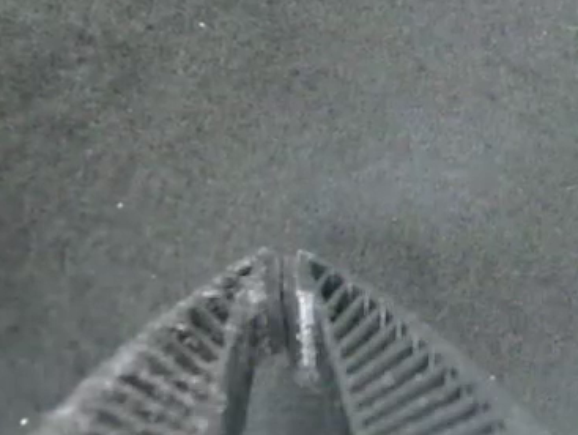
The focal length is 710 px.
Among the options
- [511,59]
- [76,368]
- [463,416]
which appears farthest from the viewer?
[511,59]

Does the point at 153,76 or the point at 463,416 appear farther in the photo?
the point at 153,76

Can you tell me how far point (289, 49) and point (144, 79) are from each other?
3.3 cm

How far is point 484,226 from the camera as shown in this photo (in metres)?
0.161

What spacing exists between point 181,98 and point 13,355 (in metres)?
0.061

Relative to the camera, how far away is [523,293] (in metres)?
0.160

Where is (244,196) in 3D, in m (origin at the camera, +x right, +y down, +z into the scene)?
(-0.009, -0.005, 0.155)

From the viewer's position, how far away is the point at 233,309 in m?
0.112

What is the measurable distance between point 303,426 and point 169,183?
0.189 feet

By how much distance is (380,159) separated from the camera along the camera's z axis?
6.30 inches

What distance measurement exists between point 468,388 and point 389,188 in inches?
2.88

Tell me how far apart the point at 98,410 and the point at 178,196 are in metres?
0.069

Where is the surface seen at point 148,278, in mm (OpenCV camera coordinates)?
(-29, 12, 151)

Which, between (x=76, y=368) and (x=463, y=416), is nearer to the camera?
(x=463, y=416)

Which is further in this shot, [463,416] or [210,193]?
[210,193]

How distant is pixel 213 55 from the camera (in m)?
0.158

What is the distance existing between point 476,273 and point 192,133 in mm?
70

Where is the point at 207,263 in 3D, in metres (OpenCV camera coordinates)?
(-0.017, 0.010, 0.152)

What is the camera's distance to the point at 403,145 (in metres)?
0.161

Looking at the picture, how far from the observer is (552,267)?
0.532 feet

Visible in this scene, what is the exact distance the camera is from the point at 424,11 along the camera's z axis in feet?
0.544

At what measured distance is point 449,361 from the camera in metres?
0.097

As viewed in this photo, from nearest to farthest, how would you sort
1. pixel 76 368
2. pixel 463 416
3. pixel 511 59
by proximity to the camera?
pixel 463 416, pixel 76 368, pixel 511 59
